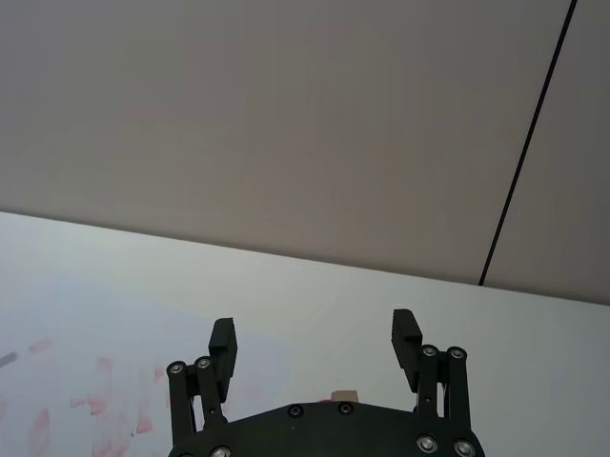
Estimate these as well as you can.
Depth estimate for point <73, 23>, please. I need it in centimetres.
Relative to the camera, point <73, 23> sits at a depth of 38.8 centimetres.
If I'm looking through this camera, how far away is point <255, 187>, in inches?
In this image, the depth of point <255, 187> is roughly 17.4 inches.
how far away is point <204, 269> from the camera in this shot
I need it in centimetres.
Relative to the camera, point <204, 269> sits at a depth of 45.1 centimetres.
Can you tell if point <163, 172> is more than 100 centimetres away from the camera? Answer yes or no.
No
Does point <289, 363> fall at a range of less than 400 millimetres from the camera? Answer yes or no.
Yes
